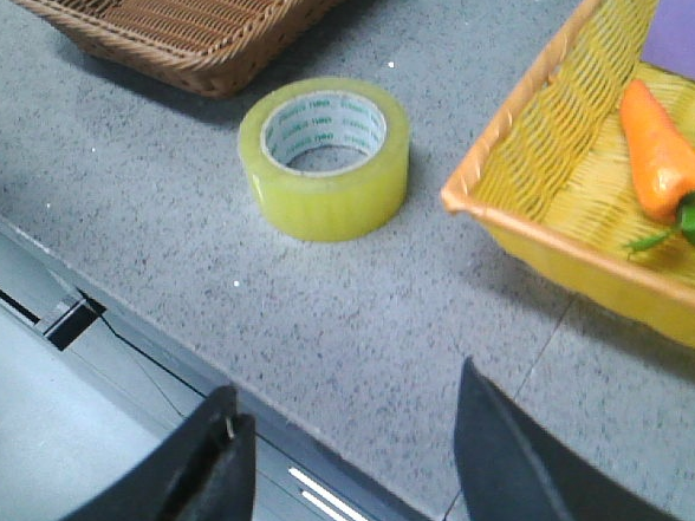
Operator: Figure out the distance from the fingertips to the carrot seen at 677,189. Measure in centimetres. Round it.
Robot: 29 cm, roughly.
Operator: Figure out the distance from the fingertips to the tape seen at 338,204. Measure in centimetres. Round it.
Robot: 25 cm, roughly.
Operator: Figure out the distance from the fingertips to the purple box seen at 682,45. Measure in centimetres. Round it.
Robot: 43 cm, roughly.
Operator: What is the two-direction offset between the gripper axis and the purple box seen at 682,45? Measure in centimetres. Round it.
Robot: Move the gripper 24 cm right and 7 cm up.
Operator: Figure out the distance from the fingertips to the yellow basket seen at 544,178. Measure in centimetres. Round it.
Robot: 29 cm, roughly.
